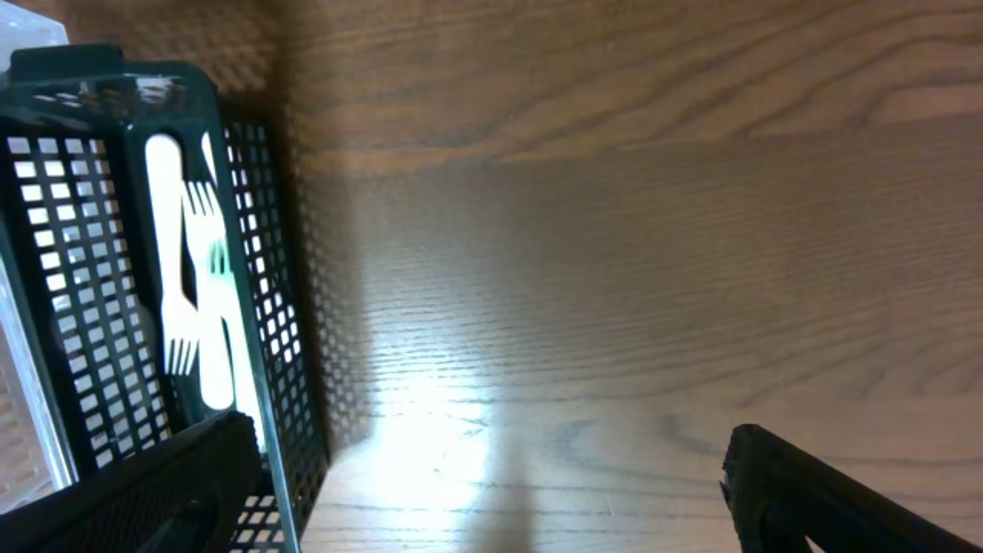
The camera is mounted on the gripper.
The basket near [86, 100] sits 29 centimeters from the gripper's fingertips.
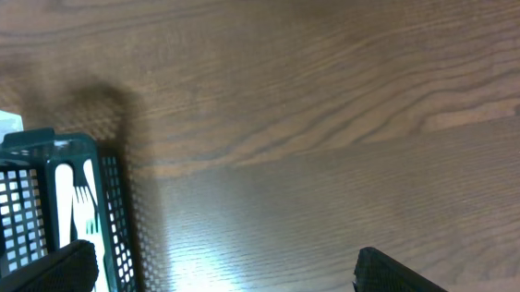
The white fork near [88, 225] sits 33 centimeters from the gripper's fingertips.
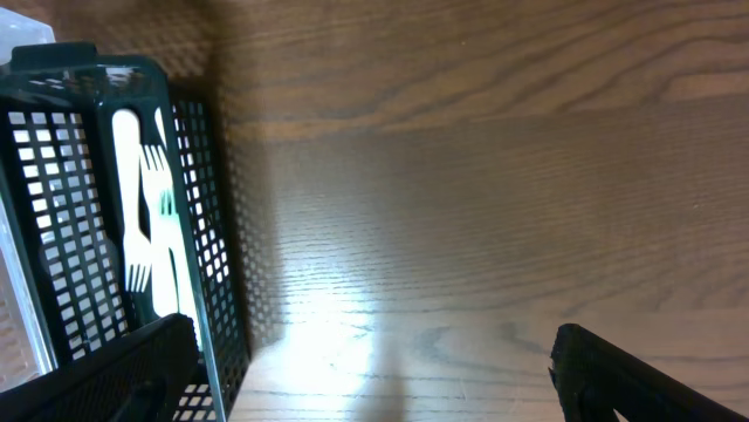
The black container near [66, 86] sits 30 centimeters from the gripper's fingertips.
